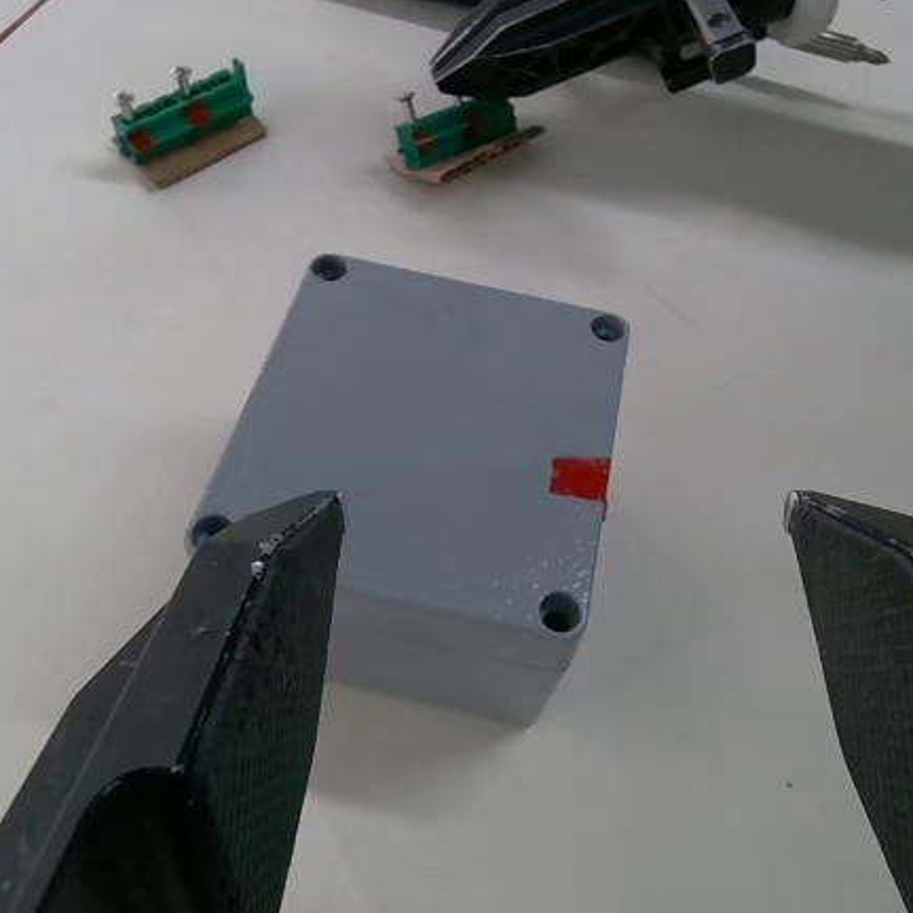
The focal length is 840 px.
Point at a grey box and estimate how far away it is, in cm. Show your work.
Position in the image: (438, 400)
Edges: (227, 445), (598, 525)
Size in the image = sqrt((598 - 227)^2 + (525 - 445)^2) = 380 px
Actual size: about 7.1 cm
Distance = focal length * actual size / size in the image = 840 * 7.1 / 380 = 15.7 cm
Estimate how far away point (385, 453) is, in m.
0.157
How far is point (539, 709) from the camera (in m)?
0.174
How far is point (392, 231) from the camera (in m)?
0.266
